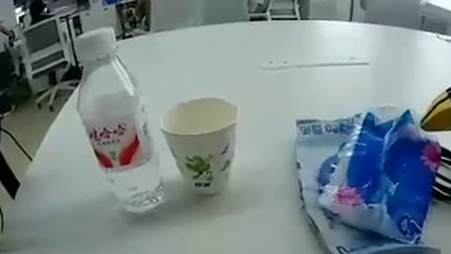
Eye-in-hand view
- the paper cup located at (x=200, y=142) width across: 6 cm
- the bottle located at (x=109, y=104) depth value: 18 cm
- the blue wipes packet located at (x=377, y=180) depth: 23 cm
